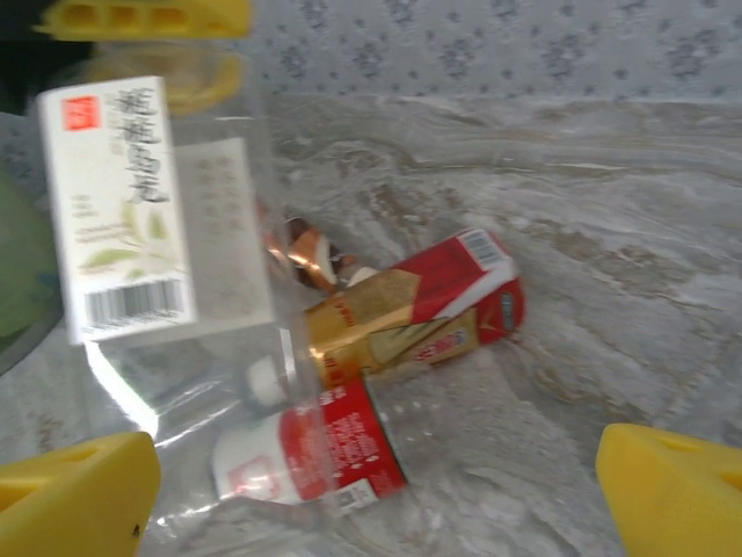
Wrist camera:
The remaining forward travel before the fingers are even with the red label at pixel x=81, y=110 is 7.9cm.
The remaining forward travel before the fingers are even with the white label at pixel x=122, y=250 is 5.5cm.
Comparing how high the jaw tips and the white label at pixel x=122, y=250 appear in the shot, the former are lower.
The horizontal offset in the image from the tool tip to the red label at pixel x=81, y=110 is 9.1cm to the left.
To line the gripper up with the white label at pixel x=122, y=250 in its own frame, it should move 7.5cm to the left and 2.3cm up.
